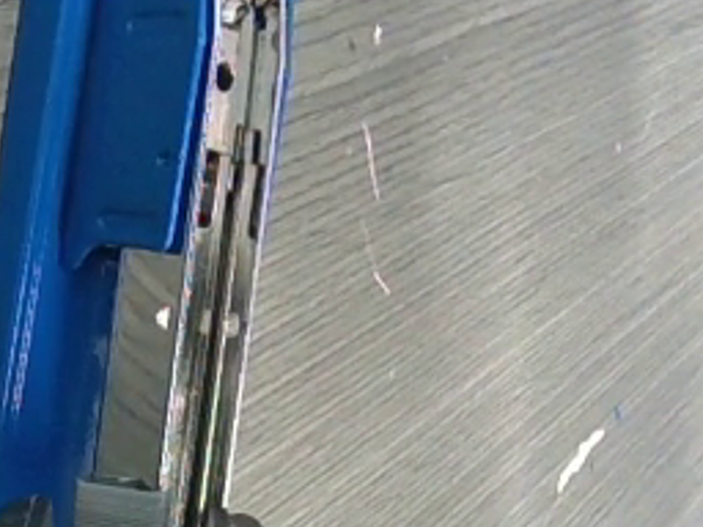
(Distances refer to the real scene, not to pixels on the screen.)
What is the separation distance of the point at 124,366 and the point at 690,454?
1.054ft

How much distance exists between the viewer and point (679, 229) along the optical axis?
381 millimetres

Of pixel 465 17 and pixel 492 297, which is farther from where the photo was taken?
pixel 492 297

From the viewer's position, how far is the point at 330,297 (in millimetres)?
226

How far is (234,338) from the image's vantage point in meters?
0.156

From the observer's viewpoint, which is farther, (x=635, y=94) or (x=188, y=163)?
(x=635, y=94)

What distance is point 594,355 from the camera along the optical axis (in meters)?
0.338

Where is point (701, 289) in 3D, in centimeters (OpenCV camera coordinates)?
(12.0, 1.1, 40.7)

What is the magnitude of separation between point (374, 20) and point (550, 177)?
90 mm

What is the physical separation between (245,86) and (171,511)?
0.061 meters

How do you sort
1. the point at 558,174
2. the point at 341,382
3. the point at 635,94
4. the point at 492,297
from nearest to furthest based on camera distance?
1. the point at 341,382
2. the point at 492,297
3. the point at 558,174
4. the point at 635,94

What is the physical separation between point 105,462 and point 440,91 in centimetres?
13.2

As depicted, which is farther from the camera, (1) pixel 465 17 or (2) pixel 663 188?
(2) pixel 663 188

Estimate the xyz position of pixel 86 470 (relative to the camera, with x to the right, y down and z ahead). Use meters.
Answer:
(-0.039, 0.030, 0.153)

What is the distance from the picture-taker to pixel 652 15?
339 mm

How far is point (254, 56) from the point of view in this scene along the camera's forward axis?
15.6cm

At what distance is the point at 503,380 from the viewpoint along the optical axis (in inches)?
11.55

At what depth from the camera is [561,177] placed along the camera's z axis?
30.5 centimetres

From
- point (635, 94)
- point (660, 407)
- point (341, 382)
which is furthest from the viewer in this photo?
point (660, 407)

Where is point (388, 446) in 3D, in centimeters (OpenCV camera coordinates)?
(0.8, 4.2, 25.0)

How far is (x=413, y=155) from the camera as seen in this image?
0.803 ft

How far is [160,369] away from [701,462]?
336 millimetres

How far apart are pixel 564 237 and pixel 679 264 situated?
0.090 m
